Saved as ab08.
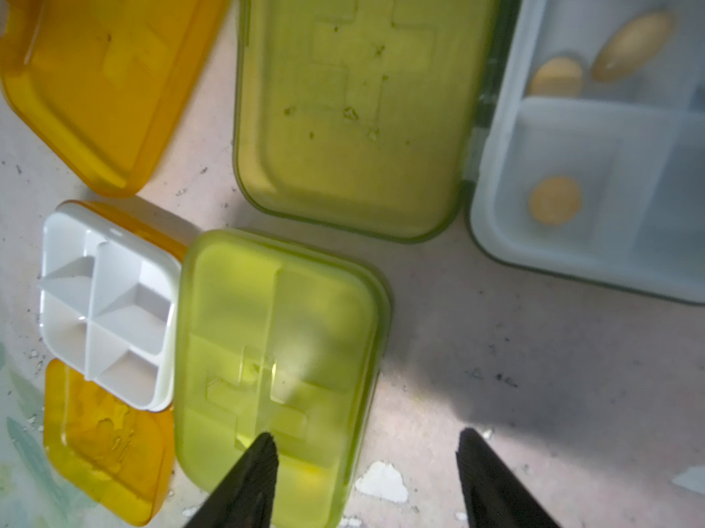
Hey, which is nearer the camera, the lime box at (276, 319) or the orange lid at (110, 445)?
The lime box.
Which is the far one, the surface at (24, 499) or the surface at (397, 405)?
The surface at (24, 499).
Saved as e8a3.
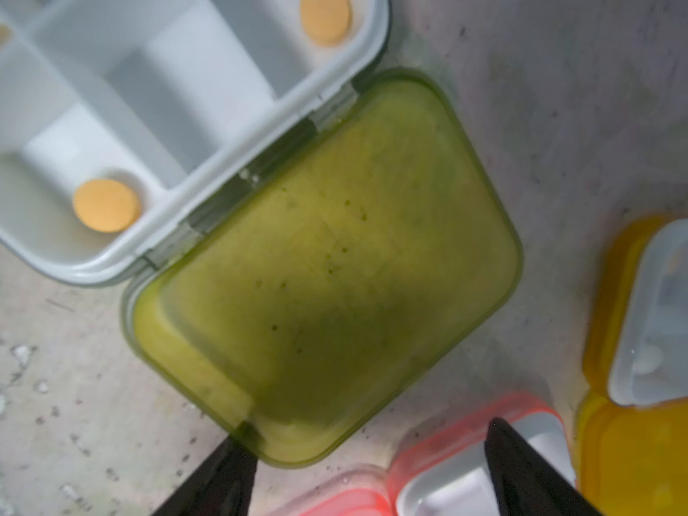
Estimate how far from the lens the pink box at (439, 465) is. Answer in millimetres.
Around 99 mm.
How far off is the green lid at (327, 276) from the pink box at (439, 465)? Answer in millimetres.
Around 74 mm.
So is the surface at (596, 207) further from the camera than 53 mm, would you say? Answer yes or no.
Yes.
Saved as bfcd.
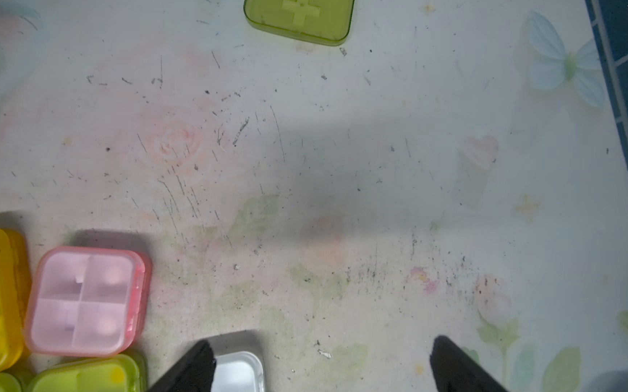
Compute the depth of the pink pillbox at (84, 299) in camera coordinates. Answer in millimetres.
Around 177 mm.
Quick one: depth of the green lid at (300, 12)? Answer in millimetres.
Around 247 mm.
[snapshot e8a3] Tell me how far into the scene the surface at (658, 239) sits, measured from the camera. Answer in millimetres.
Around 90 mm.
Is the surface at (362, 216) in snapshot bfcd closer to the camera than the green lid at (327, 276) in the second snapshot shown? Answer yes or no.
No.
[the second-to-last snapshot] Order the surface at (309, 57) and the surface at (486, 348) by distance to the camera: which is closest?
The surface at (309, 57).
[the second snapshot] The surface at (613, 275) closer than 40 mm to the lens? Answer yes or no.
No.
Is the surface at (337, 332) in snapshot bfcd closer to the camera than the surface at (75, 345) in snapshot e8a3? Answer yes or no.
No.
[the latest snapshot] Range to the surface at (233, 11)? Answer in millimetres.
Around 246 mm.
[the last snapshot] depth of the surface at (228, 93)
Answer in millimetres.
Around 232 mm.
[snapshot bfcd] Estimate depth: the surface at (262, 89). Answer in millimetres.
Around 235 mm.
